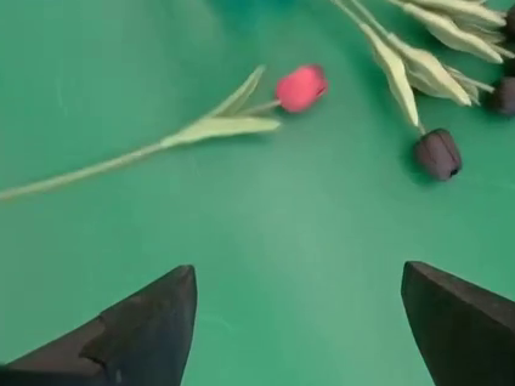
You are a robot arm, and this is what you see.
Query: Is the nearby red tulip sitting left or right of the fingertips?
(a) left
(b) right
Result: (b) right
Query: Estimate how far from the lens the nearby red tulip is.
(a) 13.2 cm
(b) 55.1 cm
(c) 21.2 cm
(d) 34.2 cm
Result: (d) 34.2 cm
Query: how far is the nearby red tulip off the gripper line vertically in the hand cam
(a) up by 3.8 cm
(b) down by 3.8 cm
Result: (a) up by 3.8 cm
